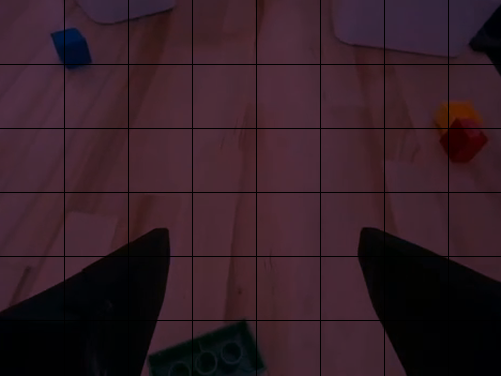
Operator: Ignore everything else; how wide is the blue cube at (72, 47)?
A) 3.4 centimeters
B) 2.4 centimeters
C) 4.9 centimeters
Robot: A)
